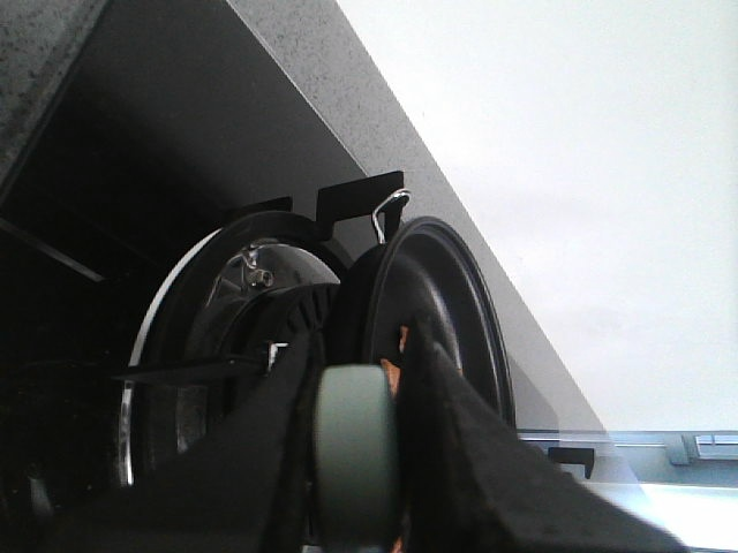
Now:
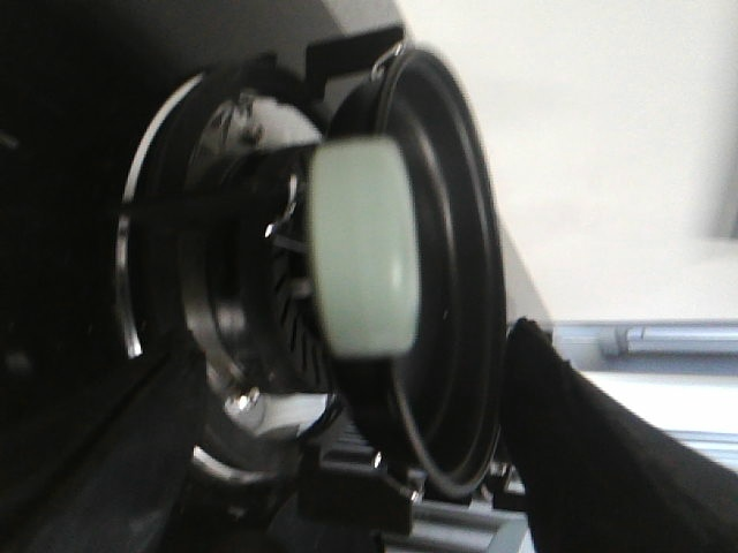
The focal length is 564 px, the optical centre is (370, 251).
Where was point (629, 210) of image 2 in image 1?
[676, 314]
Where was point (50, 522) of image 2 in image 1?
on the gripper
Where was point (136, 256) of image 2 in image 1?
[142, 407]
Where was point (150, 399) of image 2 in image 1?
on the gripper
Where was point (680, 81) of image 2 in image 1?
[708, 192]
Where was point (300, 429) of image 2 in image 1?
out of view
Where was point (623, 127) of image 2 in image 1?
[656, 235]
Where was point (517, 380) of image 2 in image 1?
on the gripper
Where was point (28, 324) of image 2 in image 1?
[38, 478]
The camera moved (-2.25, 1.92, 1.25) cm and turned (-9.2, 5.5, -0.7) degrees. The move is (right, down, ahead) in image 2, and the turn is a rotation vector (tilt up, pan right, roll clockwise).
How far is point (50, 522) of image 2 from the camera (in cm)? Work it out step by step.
Match in image 1: it moves with the camera, so can't triangulate
Depth by eye ≈ 6.3 cm
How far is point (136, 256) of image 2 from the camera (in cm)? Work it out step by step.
Match in image 1: (142, 407)
Lens distortion: small
Corrected for the turn = (142, 407) rotated by (9.2, -5.5, 0.7) degrees = (83, 314)
Shift in y = 314 − 256 = 58 px
Pixels from centre = 314 − 251 = 63 px
Depth = (focal length × move down − pixels from centre × move ahead) ÷ shift = (564 × 1.92 − 63 × 1.25) ÷ 58 = (1082.88 − 78.75) ÷ 58 = 1004.13 ÷ 58 = 17.3 cm
